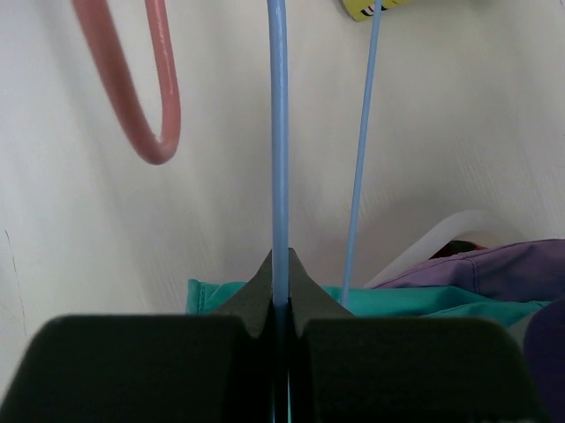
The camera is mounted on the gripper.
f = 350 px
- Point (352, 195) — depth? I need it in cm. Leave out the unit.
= 32.2
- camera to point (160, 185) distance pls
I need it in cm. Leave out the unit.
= 31.6
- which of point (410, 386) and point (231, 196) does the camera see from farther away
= point (231, 196)
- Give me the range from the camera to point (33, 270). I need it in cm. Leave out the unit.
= 31.5
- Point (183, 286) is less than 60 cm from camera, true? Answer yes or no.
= yes
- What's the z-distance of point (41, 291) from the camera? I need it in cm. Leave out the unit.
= 31.6
